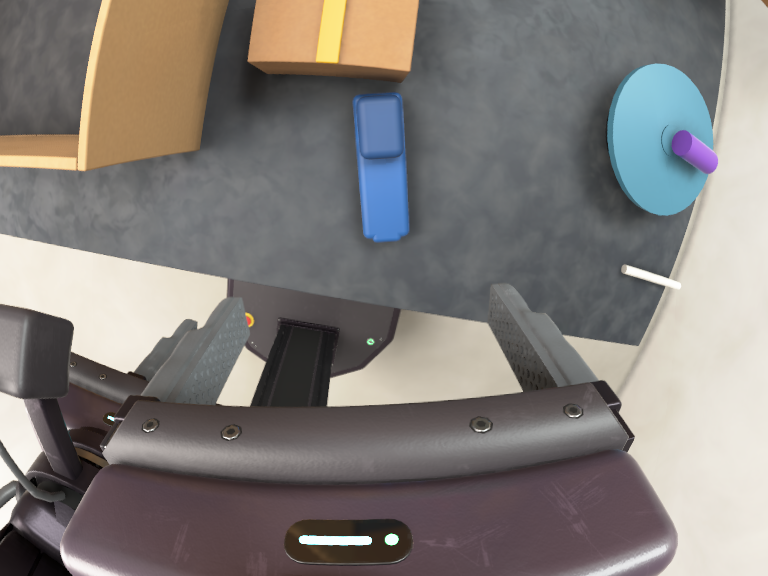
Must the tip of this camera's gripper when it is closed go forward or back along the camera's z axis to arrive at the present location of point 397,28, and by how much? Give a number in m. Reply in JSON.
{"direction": "forward", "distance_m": 0.132}

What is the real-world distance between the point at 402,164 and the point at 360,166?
47 mm

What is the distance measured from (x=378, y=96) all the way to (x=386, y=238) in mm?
163

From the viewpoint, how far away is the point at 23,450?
106.4 centimetres

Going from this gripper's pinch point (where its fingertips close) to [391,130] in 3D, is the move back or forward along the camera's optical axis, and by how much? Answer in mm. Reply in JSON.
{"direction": "forward", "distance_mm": 200}

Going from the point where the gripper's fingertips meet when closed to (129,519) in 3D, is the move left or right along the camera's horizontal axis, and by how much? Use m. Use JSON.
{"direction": "left", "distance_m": 0.036}

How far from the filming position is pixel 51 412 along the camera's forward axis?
0.076 meters

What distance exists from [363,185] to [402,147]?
0.063 m

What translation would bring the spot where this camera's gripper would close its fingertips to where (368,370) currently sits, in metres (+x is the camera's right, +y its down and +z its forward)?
(-0.053, 0.315, 1.276)

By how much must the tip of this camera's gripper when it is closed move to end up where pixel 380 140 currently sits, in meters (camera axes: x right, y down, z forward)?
(0.004, -0.164, 0.203)

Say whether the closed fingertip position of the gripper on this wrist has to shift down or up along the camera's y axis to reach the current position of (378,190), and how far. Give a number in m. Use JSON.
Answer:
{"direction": "up", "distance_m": 0.120}

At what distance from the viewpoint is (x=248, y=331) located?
0.538 feet

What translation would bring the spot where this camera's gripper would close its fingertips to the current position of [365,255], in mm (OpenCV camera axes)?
(-15, -51, 305)

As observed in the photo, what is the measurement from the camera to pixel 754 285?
0.911 m

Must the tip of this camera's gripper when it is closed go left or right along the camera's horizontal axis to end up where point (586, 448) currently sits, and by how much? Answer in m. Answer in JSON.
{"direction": "right", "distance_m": 0.046}

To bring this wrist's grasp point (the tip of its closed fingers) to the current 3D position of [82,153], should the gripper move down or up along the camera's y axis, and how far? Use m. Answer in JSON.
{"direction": "up", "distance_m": 0.107}

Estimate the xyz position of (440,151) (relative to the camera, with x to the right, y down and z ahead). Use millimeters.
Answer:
(68, -164, 421)

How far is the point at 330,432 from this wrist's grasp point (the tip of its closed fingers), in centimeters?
9.7

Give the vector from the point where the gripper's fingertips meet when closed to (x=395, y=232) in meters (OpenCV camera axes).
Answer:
(0.021, -0.075, 0.267)

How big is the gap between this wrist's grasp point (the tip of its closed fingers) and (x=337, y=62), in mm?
265
